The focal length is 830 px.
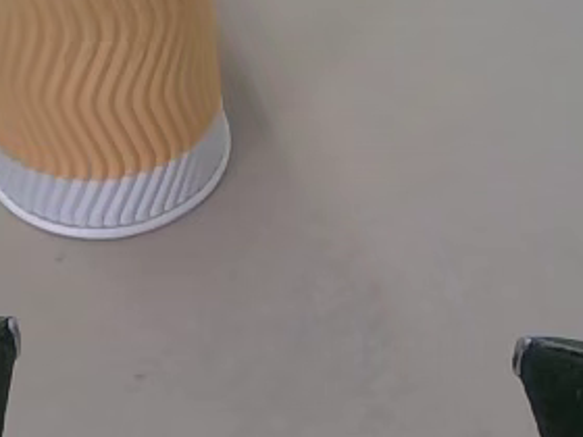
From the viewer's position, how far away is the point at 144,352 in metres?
0.20

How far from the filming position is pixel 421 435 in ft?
0.64

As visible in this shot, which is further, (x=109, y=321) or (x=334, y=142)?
(x=334, y=142)

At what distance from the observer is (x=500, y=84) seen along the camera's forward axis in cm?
28.5

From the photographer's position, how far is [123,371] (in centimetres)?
20.1

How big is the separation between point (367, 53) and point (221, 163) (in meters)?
0.08

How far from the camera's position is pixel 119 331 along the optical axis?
0.21m

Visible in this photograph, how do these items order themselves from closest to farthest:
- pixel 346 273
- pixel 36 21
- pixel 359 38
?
1. pixel 36 21
2. pixel 346 273
3. pixel 359 38

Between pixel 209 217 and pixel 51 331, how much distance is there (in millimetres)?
57

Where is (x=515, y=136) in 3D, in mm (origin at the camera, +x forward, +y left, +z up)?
(268, -69, 25)

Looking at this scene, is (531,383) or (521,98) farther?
(521,98)

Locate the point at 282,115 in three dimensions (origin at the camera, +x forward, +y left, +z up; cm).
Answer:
(26.8, 0.4, 3.2)

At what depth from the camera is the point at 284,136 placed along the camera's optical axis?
26.2 centimetres

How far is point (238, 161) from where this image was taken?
0.830ft

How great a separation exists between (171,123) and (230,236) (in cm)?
3.8

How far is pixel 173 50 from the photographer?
0.20 m

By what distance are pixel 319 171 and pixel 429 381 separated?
0.250 ft

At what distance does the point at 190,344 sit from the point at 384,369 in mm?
49

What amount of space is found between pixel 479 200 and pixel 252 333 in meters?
0.08

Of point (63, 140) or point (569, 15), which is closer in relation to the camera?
point (63, 140)

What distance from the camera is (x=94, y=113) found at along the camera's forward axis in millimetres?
199

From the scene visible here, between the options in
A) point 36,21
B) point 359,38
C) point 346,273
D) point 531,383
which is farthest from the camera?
point 359,38

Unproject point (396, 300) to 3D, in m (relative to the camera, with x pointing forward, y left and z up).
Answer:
(0.222, -0.028, -0.022)
